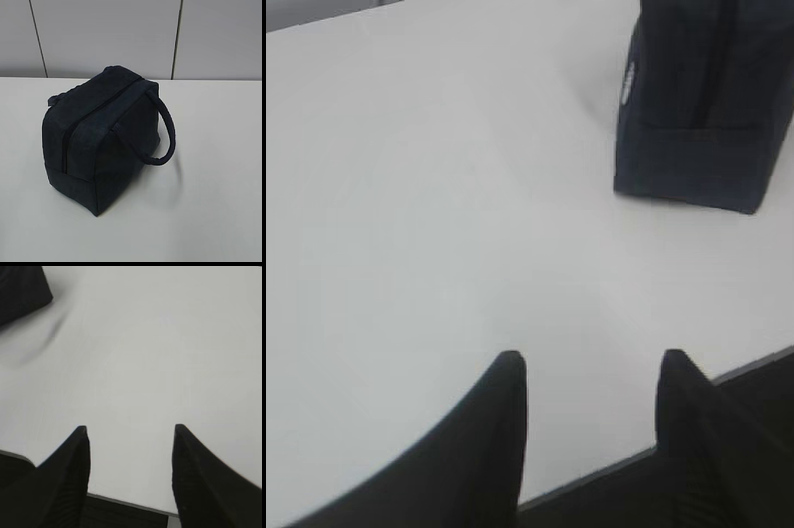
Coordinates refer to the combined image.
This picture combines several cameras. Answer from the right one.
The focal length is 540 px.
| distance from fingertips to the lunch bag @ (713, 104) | 0.277 meters |
